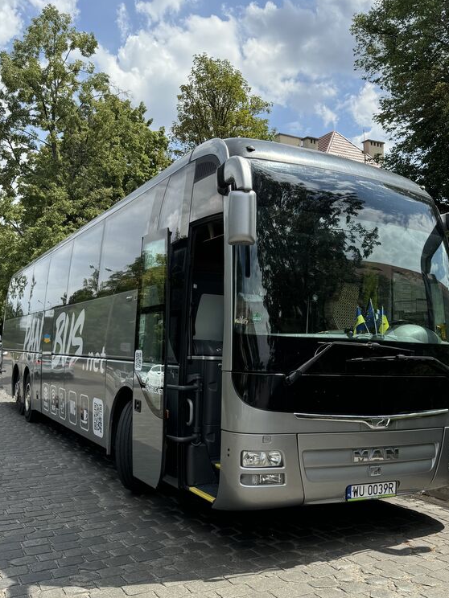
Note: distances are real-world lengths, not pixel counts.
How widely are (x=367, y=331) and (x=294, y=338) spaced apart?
0.72 metres

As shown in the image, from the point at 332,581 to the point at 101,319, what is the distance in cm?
496

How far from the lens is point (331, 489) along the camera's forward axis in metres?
4.78

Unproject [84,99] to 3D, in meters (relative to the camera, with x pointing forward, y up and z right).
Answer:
(26.60, 8.51, -5.93)

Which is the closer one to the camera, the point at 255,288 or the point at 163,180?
the point at 255,288

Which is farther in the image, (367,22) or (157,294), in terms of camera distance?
(367,22)

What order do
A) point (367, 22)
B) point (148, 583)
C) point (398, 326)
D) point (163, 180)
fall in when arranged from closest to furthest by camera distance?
point (148, 583), point (398, 326), point (163, 180), point (367, 22)

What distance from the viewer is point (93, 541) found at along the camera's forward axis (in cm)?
530

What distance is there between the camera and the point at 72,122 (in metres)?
25.7

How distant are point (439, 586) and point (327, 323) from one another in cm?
212

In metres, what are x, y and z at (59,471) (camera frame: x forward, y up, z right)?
(8.45, -2.42, -2.30)

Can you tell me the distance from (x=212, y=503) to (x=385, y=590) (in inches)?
59.5

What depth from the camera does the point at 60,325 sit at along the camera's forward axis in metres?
10.7

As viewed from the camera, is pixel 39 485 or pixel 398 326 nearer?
pixel 398 326

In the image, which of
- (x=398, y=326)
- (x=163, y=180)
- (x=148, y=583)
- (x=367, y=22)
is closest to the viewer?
(x=148, y=583)

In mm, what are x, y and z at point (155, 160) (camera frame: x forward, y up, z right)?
(29403, 6603, -3259)

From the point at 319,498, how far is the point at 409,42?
19.6m

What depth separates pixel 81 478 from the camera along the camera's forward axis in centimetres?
796

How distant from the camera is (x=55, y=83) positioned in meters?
26.5

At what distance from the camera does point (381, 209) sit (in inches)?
217

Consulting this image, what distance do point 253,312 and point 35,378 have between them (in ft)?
29.9

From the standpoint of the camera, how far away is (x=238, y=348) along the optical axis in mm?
4690

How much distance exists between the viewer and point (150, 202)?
7038 mm
